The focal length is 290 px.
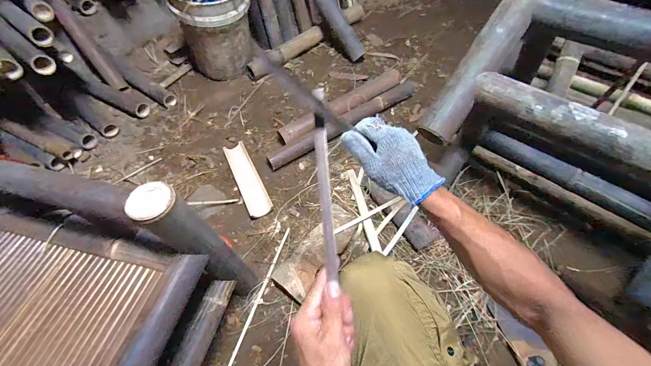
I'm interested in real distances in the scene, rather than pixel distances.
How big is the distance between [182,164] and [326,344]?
0.995 m

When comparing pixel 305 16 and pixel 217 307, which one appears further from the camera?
pixel 305 16

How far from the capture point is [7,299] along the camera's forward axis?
0.522 m

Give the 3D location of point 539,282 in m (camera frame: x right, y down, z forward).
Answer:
(0.256, 0.119, 0.345)

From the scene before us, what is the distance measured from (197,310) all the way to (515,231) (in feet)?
2.986

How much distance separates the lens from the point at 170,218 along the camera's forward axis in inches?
18.52

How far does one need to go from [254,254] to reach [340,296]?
1.969ft

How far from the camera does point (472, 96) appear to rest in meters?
0.539

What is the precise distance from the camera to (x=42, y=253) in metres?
0.566

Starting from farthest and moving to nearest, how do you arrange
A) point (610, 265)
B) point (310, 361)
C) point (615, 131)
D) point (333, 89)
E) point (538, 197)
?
1. point (333, 89)
2. point (538, 197)
3. point (610, 265)
4. point (615, 131)
5. point (310, 361)

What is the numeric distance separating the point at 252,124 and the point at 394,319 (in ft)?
3.244

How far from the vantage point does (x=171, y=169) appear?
1082mm

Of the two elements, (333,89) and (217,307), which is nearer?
(217,307)

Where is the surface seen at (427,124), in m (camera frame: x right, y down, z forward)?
(0.197, -0.113, 0.555)

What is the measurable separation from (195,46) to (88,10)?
1.913 ft

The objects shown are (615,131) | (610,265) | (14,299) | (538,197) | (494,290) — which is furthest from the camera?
(538,197)

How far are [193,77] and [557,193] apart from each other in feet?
4.880

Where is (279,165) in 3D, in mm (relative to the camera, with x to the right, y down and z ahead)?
(-167, -63, 1055)

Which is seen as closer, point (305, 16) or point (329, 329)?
point (329, 329)

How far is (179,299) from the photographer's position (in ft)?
1.707

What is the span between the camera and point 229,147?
1.140 meters

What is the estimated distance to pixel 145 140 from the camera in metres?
1.155

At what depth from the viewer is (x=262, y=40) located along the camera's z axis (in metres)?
1.407
